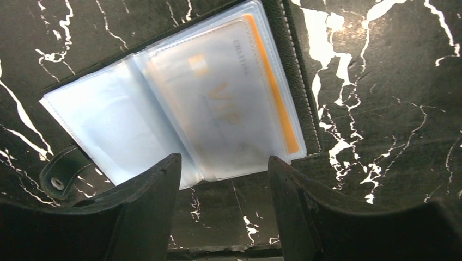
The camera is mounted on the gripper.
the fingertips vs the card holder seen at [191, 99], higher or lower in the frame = lower
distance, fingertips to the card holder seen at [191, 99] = 4.4 cm
